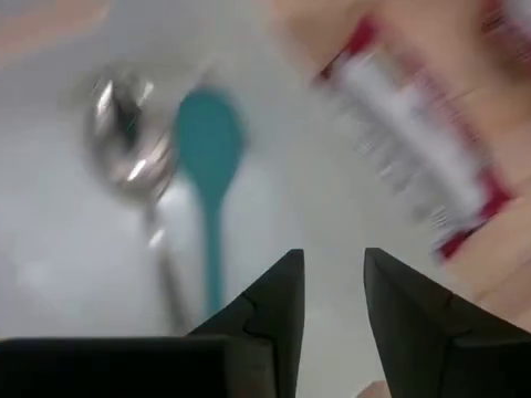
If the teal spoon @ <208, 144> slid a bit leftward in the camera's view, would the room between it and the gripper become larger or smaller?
larger
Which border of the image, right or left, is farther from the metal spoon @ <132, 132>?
right
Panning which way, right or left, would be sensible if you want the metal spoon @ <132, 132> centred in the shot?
left
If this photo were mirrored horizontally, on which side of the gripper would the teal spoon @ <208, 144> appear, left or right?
right
